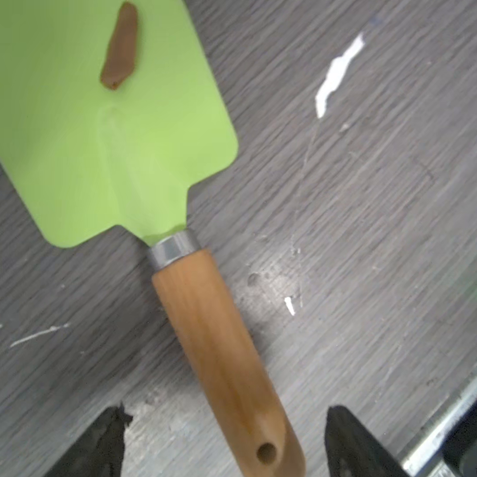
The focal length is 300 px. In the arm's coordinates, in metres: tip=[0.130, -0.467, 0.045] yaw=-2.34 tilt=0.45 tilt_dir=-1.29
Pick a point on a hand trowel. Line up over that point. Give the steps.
Hand trowel: pixel (209, 332)
Going straight down, the gripper lands at: (220, 426)
Gap right in the picture ~ -0.003 m
Gap up in the picture ~ 0.029 m
Picture right, in the arm's axes = (cos(yaw), sin(yaw)) = (cos(-2.34), sin(-2.34)) = (-0.696, -0.718)
Picture up, in the arm's axes = (-sin(yaw), cos(yaw)) = (0.718, -0.696)
Move = gap right * picture right + gap up * picture up = -0.003 * (-0.696, -0.718) + 0.029 * (0.718, -0.696) = (0.023, -0.018) m
New position = tip + move = (0.130, -0.467) + (0.023, -0.018) = (0.153, -0.485) m
Distance to move = sqrt(0.023**2 + (-0.018)**2) = 0.029 m
Lined up before moving (within 0.02 m)? 0.029 >= 0.02, so no
